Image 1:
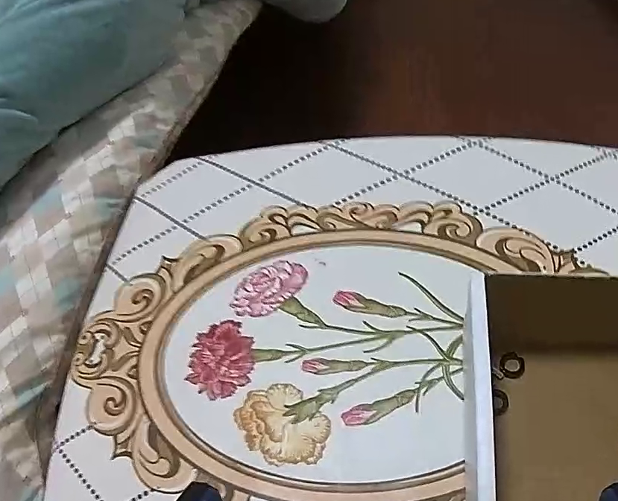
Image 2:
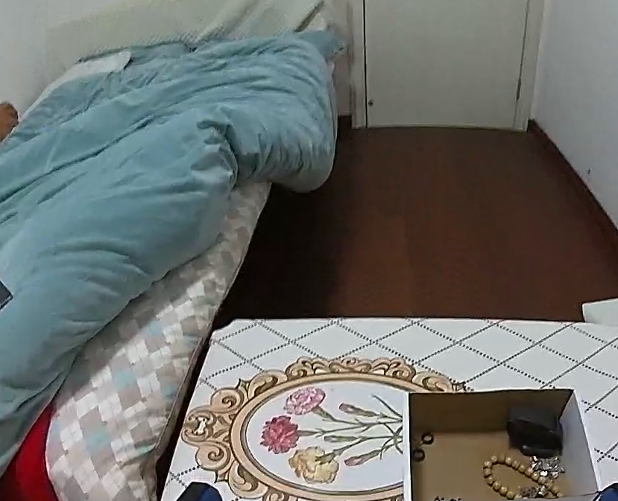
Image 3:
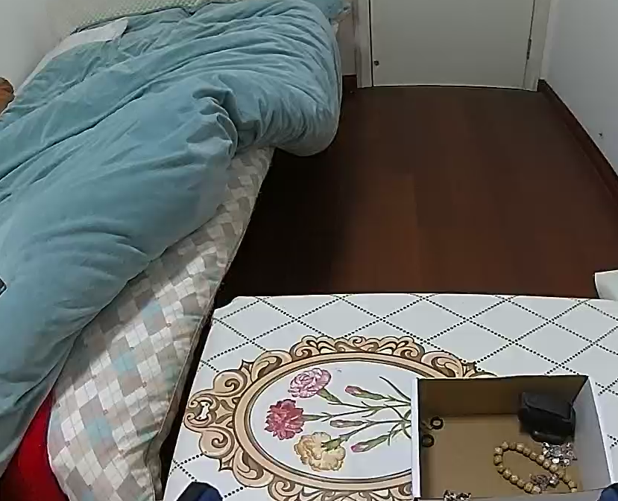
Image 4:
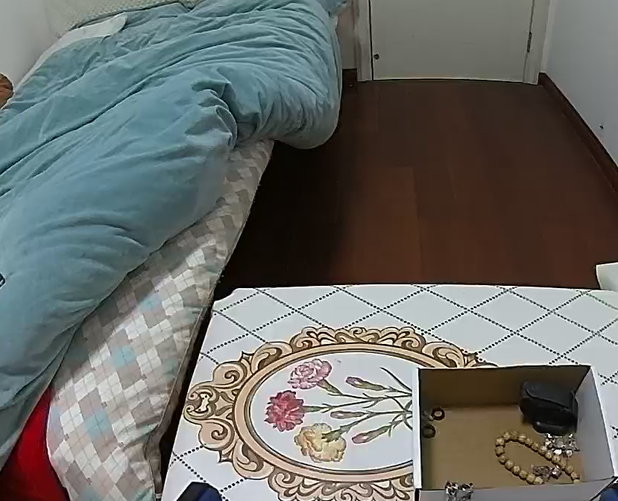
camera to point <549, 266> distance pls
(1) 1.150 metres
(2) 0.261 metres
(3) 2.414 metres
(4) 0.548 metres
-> (1) 1.150 metres
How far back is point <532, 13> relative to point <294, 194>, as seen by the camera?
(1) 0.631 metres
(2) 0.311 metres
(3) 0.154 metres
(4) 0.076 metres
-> (2) 0.311 metres
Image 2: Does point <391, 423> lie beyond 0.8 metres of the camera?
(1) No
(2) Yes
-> (1) No
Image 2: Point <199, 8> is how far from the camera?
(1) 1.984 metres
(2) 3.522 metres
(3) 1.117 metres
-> (1) 1.984 metres
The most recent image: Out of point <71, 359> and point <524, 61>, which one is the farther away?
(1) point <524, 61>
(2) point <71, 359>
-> (1) point <524, 61>
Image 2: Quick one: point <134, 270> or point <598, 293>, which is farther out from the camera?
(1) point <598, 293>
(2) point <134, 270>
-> (1) point <598, 293>
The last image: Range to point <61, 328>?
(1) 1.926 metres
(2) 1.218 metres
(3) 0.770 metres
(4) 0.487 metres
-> (4) 0.487 metres
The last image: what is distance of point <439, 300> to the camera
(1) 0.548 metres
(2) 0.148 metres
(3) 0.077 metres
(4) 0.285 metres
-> (1) 0.548 metres
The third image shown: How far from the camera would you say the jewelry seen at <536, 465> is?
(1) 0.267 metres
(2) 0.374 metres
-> (2) 0.374 metres
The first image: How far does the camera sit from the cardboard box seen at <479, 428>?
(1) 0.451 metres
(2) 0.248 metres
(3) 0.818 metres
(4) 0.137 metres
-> (4) 0.137 metres
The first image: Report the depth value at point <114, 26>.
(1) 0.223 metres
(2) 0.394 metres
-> (2) 0.394 metres
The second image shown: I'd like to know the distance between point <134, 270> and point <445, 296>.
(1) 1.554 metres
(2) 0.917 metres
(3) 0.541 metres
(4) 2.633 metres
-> (2) 0.917 metres
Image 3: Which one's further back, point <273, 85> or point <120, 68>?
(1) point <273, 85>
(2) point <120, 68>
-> (2) point <120, 68>
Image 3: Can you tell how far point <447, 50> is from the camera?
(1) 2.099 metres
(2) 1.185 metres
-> (1) 2.099 metres
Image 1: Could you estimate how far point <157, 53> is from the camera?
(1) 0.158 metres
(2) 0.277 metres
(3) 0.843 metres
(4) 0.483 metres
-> (4) 0.483 metres
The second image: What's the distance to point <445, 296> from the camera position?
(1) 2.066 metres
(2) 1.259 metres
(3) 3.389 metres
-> (2) 1.259 metres
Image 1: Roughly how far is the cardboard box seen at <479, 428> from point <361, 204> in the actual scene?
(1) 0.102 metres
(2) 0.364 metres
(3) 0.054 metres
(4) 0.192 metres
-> (4) 0.192 metres
